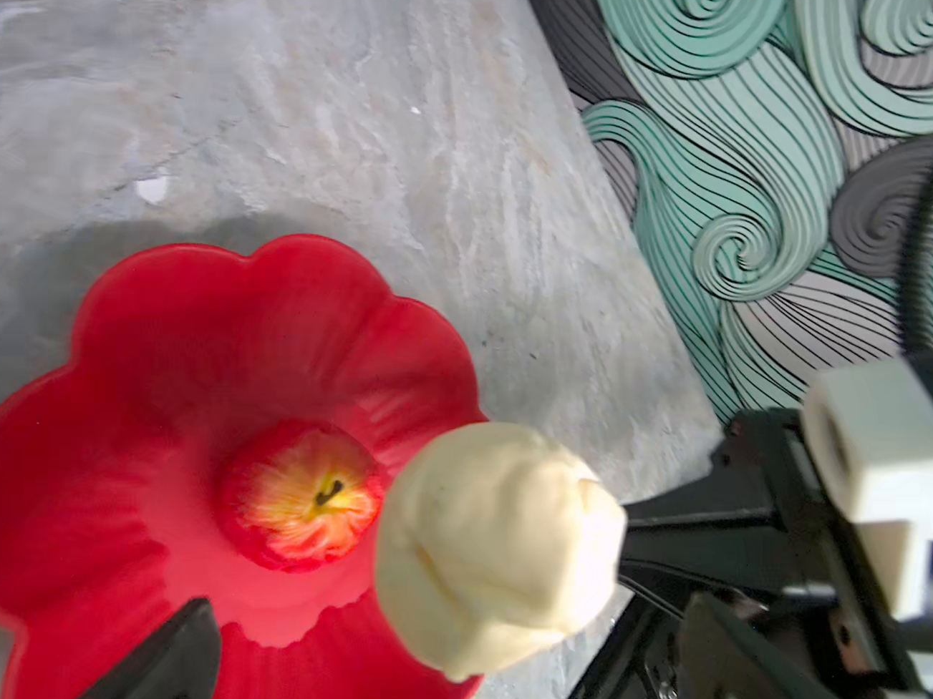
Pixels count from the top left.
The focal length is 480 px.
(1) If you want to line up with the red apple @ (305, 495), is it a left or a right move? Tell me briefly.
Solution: The red apple @ (305, 495) lies to the gripper's left.
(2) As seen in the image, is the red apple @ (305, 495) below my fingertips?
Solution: No.
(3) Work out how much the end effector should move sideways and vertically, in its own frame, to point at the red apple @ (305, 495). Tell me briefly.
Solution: Shift 0.060 m to the left and 0.061 m down.
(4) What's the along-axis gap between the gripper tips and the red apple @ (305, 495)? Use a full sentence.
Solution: In the pointing direction, the distance still to close between the jaws and the red apple @ (305, 495) is 0.097 m.
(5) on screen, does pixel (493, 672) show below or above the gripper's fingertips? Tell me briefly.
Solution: In the picture, pixel (493, 672) is below the gripper's fingertips.
